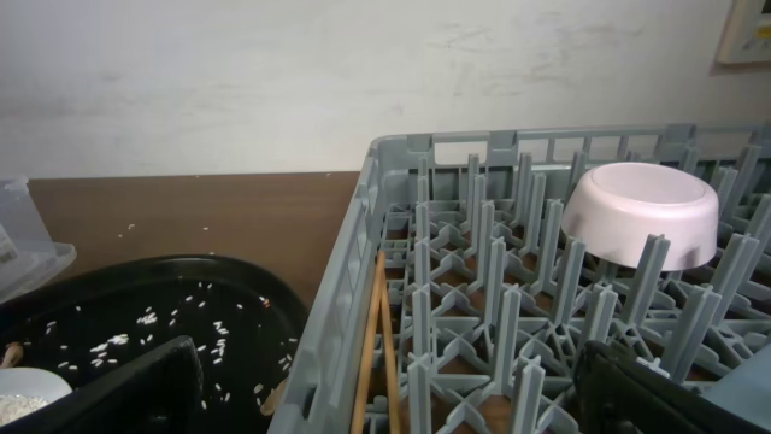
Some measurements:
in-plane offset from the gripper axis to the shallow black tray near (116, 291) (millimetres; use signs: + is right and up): [-277, -167]
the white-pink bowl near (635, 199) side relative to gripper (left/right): right
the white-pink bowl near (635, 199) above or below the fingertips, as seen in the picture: above
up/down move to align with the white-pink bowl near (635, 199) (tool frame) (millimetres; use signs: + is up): -42
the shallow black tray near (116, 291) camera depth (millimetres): 402
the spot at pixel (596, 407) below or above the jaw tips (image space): below
